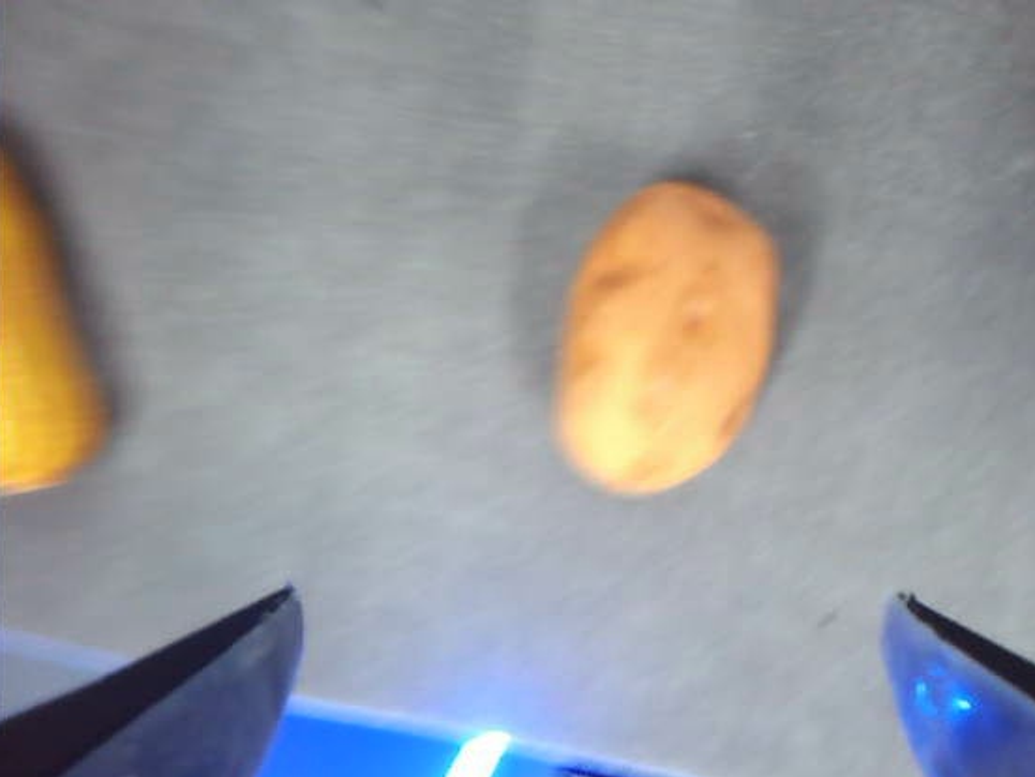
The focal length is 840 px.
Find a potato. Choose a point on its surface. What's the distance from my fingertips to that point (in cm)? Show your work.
Where the fingertips would meet: at (606, 611), depth ≈ 13.4 cm
Potato: at (666, 335), depth ≈ 25.2 cm
Forward = object depth - fingertip depth = 25.2 - 13.4 = 11.8 cm
Right of the fingertips ≈ 1.8 cm
Down from the fingertips ≈ -6.0 cm
Distance = √(forward² + right² + down²) = √(11.8² + 1.8² + (-6.0)²) = 13.4 cm
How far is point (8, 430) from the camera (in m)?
0.29
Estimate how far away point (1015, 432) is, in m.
0.29
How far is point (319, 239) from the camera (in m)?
0.31
